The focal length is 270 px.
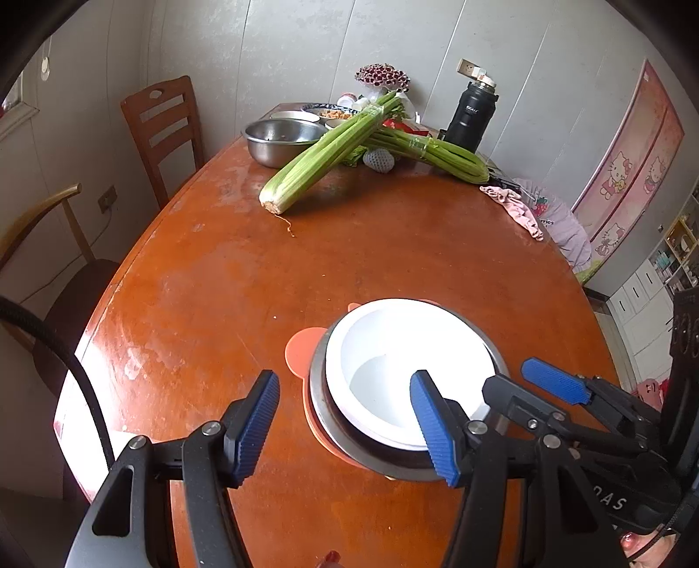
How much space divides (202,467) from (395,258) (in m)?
0.321

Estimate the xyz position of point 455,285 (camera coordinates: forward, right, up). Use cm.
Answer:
(33.6, 14.5, 2.6)

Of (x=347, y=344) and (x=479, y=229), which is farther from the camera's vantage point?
(x=479, y=229)

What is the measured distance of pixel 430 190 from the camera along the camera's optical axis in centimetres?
49.6

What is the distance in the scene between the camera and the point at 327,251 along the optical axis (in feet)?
1.059

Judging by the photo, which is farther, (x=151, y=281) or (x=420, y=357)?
(x=151, y=281)

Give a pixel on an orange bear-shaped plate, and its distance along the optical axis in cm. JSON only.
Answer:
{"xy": [299, 354], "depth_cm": 19.9}

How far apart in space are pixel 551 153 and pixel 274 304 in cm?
153.3

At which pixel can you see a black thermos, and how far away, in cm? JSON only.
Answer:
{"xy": [472, 116], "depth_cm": 52.2}

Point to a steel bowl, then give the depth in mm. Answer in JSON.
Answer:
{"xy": [393, 463], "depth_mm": 128}

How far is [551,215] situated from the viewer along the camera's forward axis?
99.7cm

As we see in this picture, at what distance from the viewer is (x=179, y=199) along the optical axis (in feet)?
1.104

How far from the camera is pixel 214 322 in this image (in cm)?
23.5

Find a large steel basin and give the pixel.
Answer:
(279, 139)

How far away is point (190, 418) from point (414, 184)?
533mm

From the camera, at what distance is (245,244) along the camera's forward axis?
11.96 inches

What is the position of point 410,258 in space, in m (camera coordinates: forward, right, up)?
(0.347, 0.084, 0.063)

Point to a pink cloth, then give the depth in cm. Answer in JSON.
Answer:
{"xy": [515, 209], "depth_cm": 52.9}

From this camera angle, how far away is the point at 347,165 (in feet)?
1.584

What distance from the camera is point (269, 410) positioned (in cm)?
9.9

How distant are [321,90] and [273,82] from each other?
0.660 feet

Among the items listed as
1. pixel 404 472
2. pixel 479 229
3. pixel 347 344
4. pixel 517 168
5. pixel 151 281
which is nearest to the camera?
pixel 404 472
